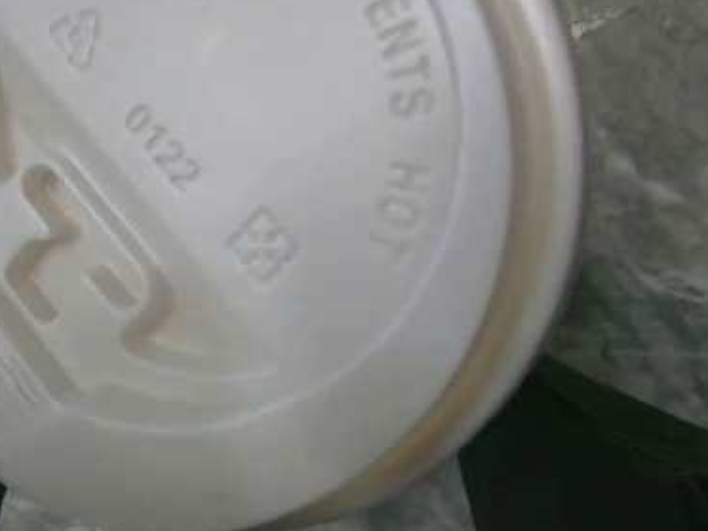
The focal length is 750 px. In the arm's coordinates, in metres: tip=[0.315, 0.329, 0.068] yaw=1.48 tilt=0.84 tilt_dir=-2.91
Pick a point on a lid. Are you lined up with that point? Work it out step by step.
Lid: pixel (206, 128)
Going straight down, the gripper lands at: (312, 283)
Offset right in the image: about 0.024 m (as if seen from straight overhead; perspective puts the point's pixel left of the landing spot)
Offset up in the image: about 0.034 m
Image right, in the arm's axes = (cos(yaw), sin(yaw)) = (cos(1.48), sin(1.48)) = (0.091, 0.996)
Image up, in the arm's axes = (-sin(yaw), cos(yaw)) = (-0.996, 0.091)
Move = offset right * image right + offset up * image up = 0.024 * (0.091, 0.996) + 0.034 * (-0.996, 0.091) = (-0.032, 0.027) m
Goal = tip + move = (0.315, 0.329) + (-0.032, 0.027) = (0.283, 0.356) m
Length of the move = sqrt((-0.032)^2 + 0.027^2) = 0.042 m
Lined up (within 0.02 m)? 0.042 >= 0.02, so no
